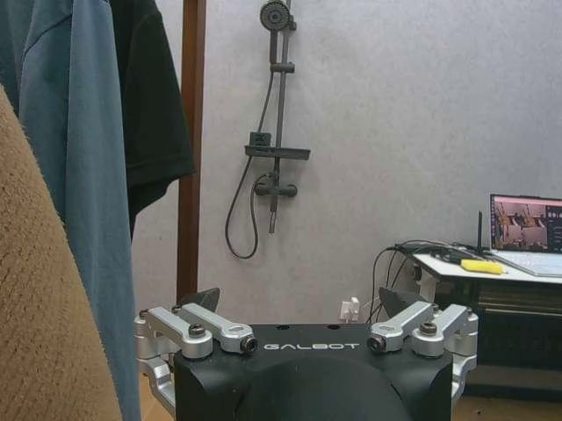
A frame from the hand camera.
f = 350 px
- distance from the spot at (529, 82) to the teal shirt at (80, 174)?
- roughly 1.88m
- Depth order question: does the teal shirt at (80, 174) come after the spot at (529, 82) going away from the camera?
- no
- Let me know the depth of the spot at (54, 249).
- Its depth is about 0.19m.
